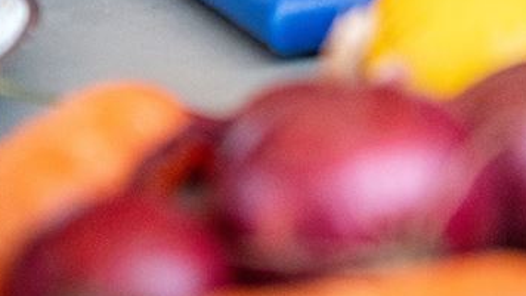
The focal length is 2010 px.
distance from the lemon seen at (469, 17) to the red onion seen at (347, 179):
9.0 centimeters.
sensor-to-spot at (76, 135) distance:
59.5 centimeters.
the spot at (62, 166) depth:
58.6 centimeters.
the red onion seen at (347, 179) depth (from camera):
54.6 centimeters.
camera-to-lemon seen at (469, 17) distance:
62.0 centimeters.
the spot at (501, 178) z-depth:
56.7 centimeters.
